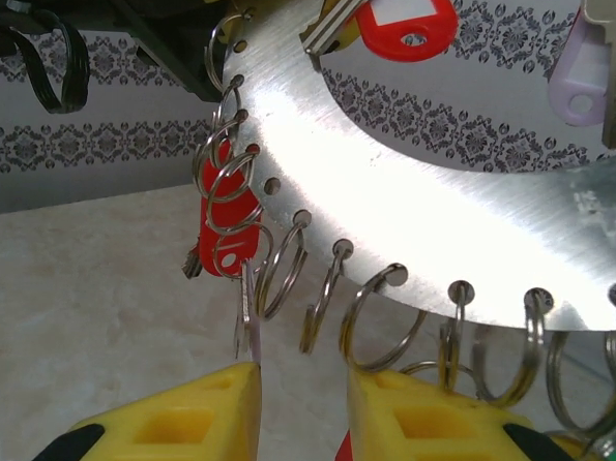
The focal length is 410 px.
How much farther the point at (99, 342) is than the point at (80, 16) from the camera: 10.3 inches.
The point at (119, 189) and the point at (326, 397) are 21.7 inches apart.
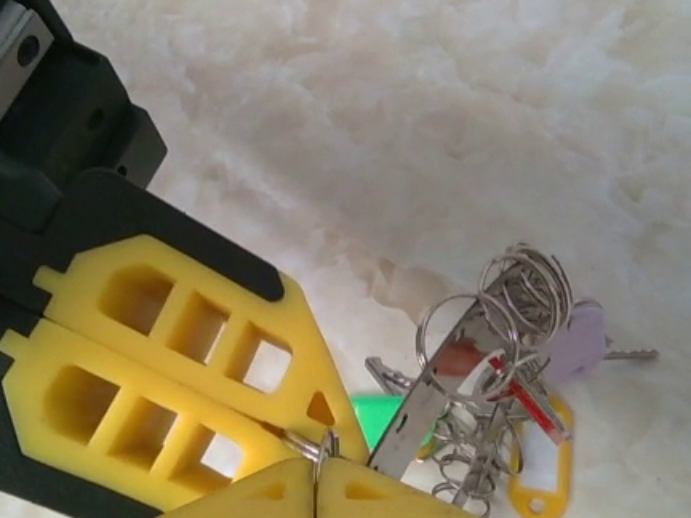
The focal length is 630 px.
How much farther the point at (336, 194) is than the point at (431, 339) from the camera: 2.1 inches.
The point at (463, 419) and the point at (431, 339) are 1.6 inches apart.
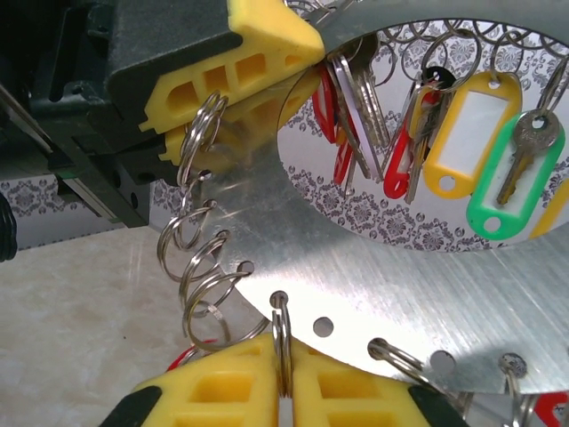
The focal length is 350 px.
How much farther the point at (56, 45) is than the point at (444, 359) from the camera: 1.1 inches.
The point at (444, 359) and the point at (363, 358) are 0.6 inches apart.
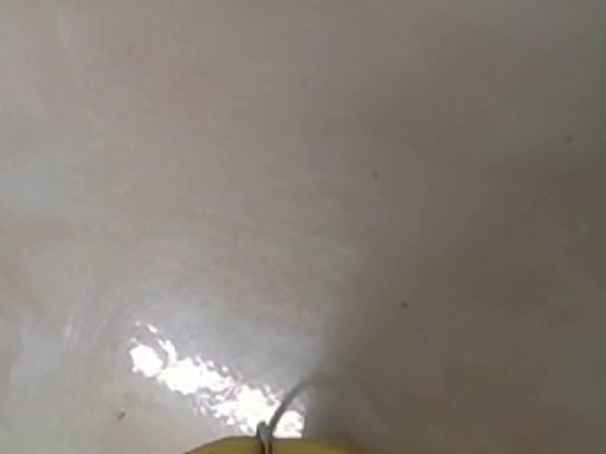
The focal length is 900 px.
How much farther the point at (19, 73) is than the point at (593, 194) from the camera: 1.0 inches.
The point at (128, 144) and the point at (19, 73) are 0.7 inches apart.
